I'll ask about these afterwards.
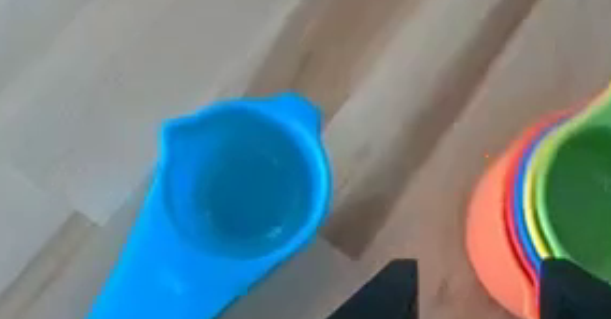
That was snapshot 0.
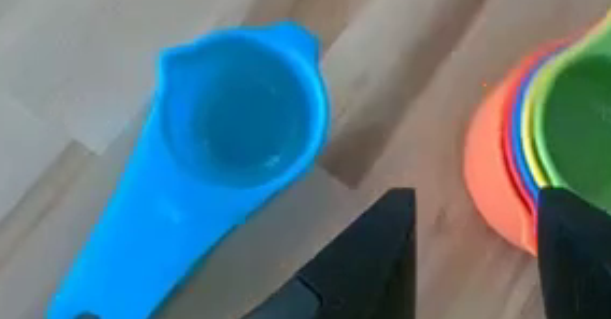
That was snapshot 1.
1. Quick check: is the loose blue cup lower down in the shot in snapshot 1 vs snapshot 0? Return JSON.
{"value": "no"}
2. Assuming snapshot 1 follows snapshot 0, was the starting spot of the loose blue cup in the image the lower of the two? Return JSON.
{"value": "yes"}
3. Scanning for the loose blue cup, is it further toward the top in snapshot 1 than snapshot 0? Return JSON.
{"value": "yes"}
